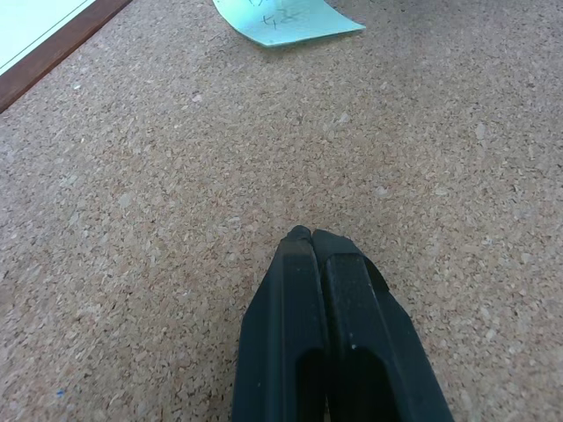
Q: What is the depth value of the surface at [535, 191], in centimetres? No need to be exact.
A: 11 centimetres
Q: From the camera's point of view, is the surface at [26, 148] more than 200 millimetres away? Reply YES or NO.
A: NO
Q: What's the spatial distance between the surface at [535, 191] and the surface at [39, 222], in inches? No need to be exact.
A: 7 inches
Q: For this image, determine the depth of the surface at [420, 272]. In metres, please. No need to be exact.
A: 0.10 metres
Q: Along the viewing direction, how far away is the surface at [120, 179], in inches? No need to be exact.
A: 5 inches
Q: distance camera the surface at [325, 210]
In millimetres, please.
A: 112 millimetres
